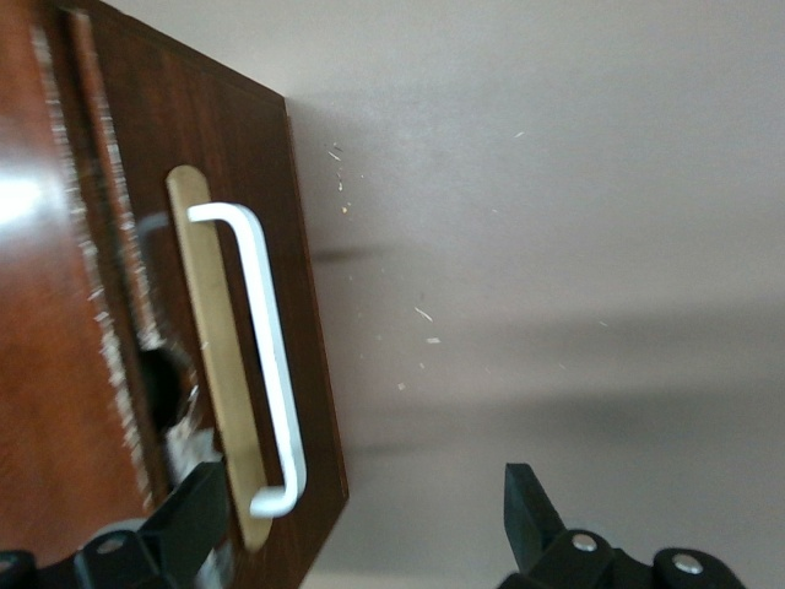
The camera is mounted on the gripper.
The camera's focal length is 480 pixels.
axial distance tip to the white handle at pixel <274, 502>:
3.0 in
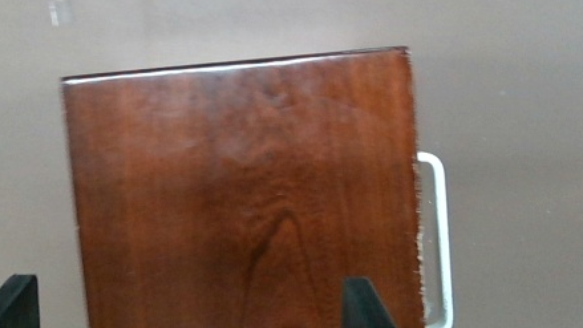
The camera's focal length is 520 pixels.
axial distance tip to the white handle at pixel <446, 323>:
11.9 in
